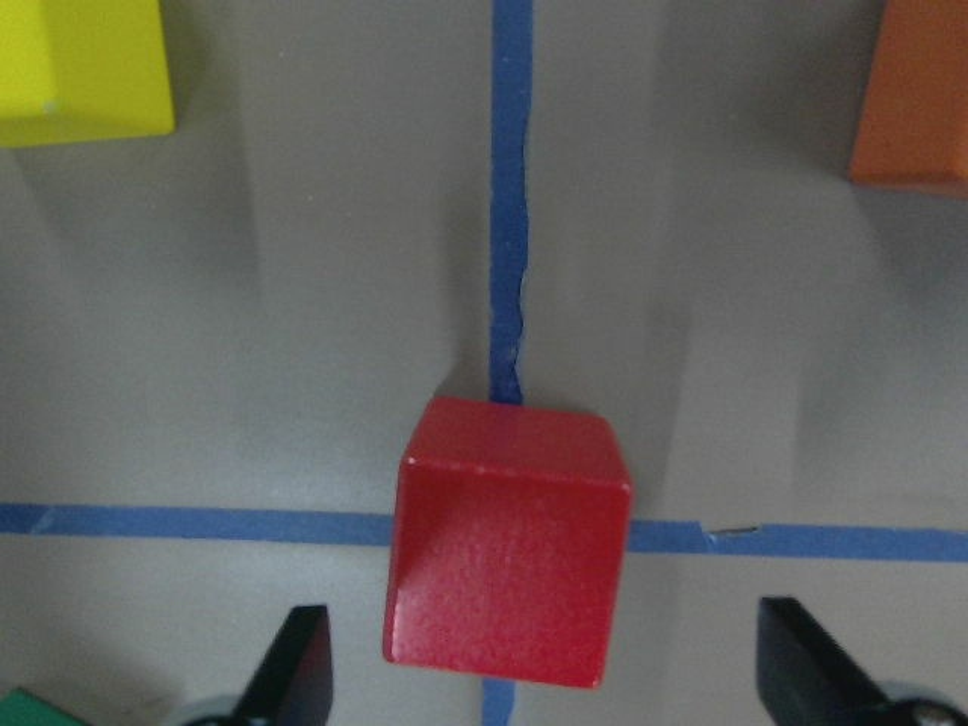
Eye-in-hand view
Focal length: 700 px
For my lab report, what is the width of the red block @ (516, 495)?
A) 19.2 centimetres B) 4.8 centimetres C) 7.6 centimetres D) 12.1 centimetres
B)
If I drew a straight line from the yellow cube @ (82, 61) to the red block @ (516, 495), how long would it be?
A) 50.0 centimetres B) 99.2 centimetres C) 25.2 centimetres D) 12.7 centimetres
D)
